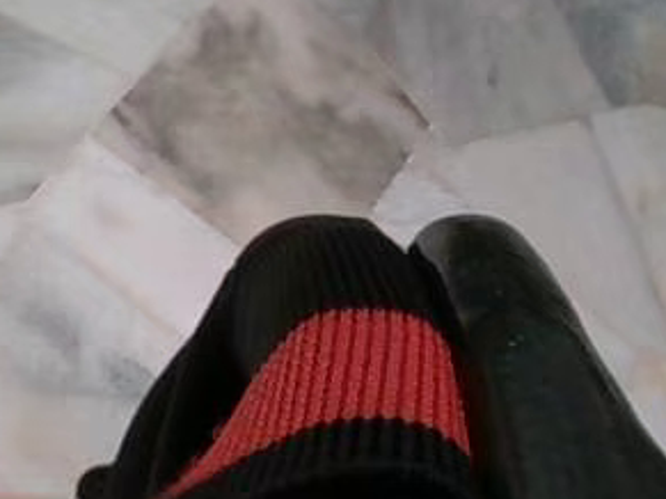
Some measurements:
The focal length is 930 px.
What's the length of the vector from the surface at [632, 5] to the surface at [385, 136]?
about 42.6 cm
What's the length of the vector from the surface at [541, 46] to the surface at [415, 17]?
about 16.0 cm
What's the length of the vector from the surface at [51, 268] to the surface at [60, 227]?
about 4.8 cm
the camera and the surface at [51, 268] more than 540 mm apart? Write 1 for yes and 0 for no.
1
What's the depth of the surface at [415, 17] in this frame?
about 117.7 cm
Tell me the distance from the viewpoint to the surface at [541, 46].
about 118.4 cm
